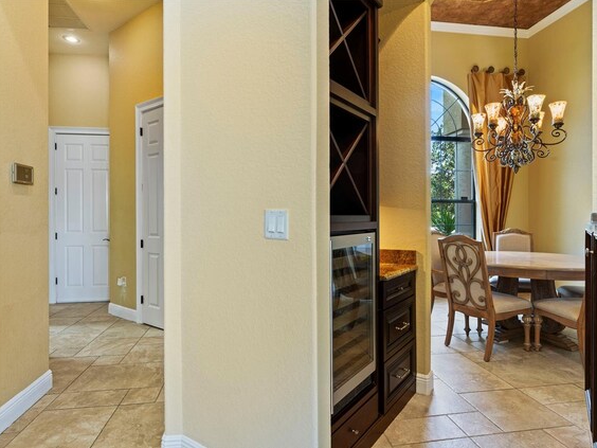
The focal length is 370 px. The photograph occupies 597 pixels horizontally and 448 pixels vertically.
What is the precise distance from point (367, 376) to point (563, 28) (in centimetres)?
561

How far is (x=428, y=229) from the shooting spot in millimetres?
2492

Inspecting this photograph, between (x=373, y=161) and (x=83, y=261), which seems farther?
(x=83, y=261)

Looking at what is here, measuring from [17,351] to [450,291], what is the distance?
335 centimetres

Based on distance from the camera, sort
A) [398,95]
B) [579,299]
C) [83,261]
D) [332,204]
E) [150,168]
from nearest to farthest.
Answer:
[332,204], [398,95], [579,299], [150,168], [83,261]

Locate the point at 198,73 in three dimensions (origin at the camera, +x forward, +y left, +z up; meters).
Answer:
(1.74, 0.47, 0.71)

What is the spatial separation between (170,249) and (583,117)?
535cm

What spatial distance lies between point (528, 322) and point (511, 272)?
19.1 inches

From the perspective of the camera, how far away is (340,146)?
85.2 inches

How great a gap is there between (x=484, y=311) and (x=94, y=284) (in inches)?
194

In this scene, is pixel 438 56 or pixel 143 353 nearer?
pixel 143 353

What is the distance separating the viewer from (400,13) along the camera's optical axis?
2.51 metres

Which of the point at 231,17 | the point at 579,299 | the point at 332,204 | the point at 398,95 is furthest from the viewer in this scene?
the point at 579,299

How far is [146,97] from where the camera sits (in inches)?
161

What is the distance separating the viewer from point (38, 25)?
254cm

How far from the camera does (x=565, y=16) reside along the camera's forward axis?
16.2ft

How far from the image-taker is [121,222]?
4.46m

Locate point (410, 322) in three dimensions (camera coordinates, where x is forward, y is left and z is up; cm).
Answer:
(245, -74, -65)

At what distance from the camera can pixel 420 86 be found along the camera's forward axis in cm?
248

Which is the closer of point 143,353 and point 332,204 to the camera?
point 332,204

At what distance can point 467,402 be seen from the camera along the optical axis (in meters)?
2.41

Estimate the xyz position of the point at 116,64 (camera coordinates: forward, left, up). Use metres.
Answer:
(4.42, 2.16, 1.90)

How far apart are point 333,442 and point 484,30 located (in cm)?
616
